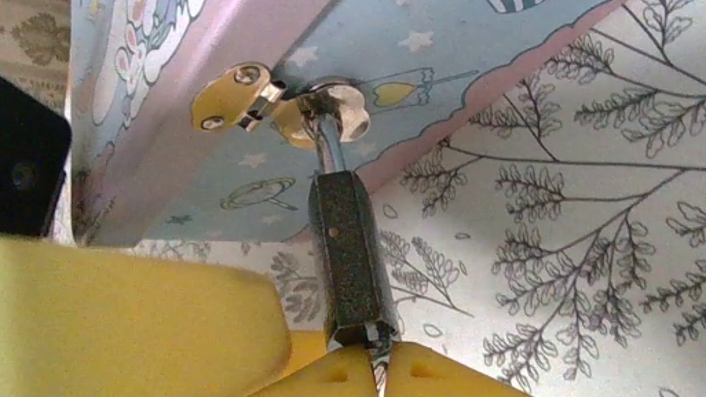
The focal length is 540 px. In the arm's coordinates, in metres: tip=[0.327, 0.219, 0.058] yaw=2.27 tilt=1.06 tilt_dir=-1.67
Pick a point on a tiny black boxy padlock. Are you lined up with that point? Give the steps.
Tiny black boxy padlock: at (344, 254)
Spot straight below the gripper: (378, 375)
Gap right in the picture ≈ 0.003 m
Gap up in the picture ≈ 0.020 m
Picture right, in the arm's axes = (cos(yaw), sin(yaw)) = (cos(2.27), sin(2.27)) = (-0.644, 0.765)
Picture up, in the arm's axes = (-sin(yaw), cos(yaw)) = (-0.765, -0.644)
Move = gap right × picture right + gap up × picture up = 0.003 × (-0.644, 0.765) + 0.020 × (-0.765, -0.644) = (-0.017, -0.011) m
New position = tip + move = (0.327, 0.219) + (-0.017, -0.011) = (0.310, 0.208) m
Length of the move = √((-0.017)² + (-0.011)²) = 0.02025 m
Lined up (within 0.02 m)? 0.02025 ≥ 0.02, so no
